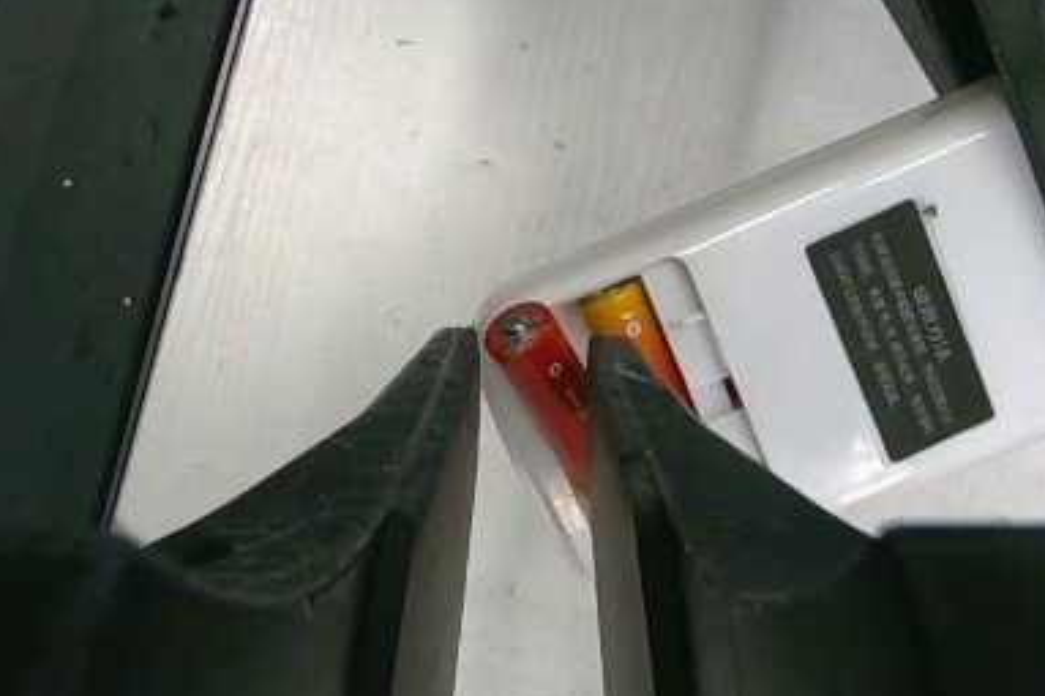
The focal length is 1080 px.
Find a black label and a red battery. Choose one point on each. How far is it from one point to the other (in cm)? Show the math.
Black label: pixel (877, 271), depth ≈ 15.8 cm
Red battery: pixel (527, 342), depth ≈ 15.1 cm
Offset across the image ≈ 5.2 cm
Depth offset = 15.8 - 15.1 = 0.7 cm
Straight-line distance = √(offset across the image² + depth offset²) = √(5.2² + 0.7²) = 5.2 cm
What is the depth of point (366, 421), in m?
0.109
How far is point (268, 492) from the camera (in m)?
0.090
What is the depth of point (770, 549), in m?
0.077
